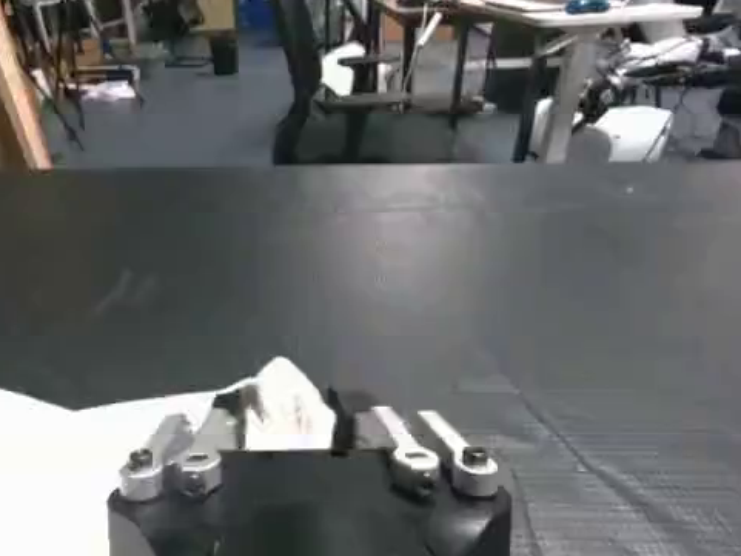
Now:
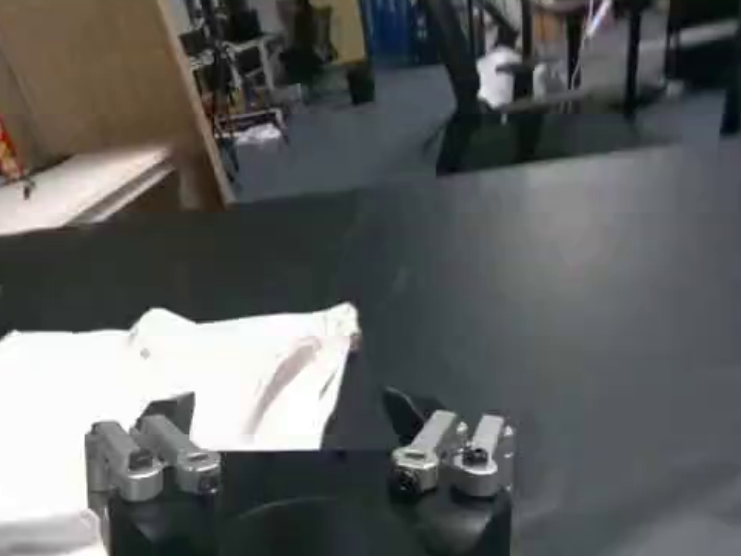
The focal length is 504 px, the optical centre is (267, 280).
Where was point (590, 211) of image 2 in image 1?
[345, 223]
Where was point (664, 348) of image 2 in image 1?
[354, 404]
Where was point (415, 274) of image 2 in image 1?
[137, 283]
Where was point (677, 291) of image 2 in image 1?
[390, 329]
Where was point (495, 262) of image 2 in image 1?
[228, 275]
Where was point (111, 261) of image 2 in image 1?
out of view
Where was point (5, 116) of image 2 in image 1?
out of view
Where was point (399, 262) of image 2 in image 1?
[128, 264]
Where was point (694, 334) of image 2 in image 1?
[388, 386]
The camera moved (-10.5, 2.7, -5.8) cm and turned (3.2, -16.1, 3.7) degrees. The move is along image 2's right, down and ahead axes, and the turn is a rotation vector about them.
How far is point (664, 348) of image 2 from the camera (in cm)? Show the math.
In image 1: (354, 404)
Lens distortion: too large to triangulate
Estimated depth ≈ 25.9 cm
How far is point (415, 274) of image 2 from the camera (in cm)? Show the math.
In image 1: (137, 283)
Lens distortion: small
Corrected for the turn = (137, 283) rotated by (-3.2, 16.1, -3.7) degrees = (283, 314)
Shift in x = 283 - 415 = -132 px
Pixels from centre = 283 - 267 = 16 px
Depth = (focal length * move right - pixels from centre * move ahead) / shift = (504 * (-10.5) - 16 * (-5.8)) / (-132) = (-5292 - (-92.8)) / (-132) = -5199.2 / (-132) = 39.4 cm
